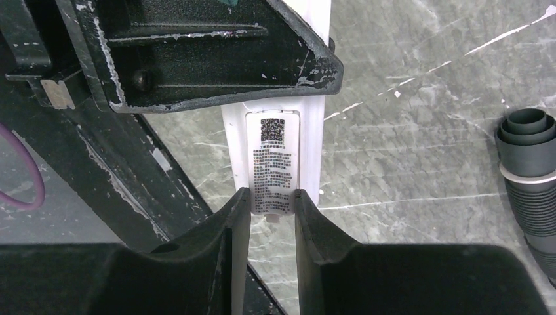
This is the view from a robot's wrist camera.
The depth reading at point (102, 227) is 35.8 cm.
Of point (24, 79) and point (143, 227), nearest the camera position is point (24, 79).
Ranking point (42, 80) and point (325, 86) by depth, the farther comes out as point (325, 86).
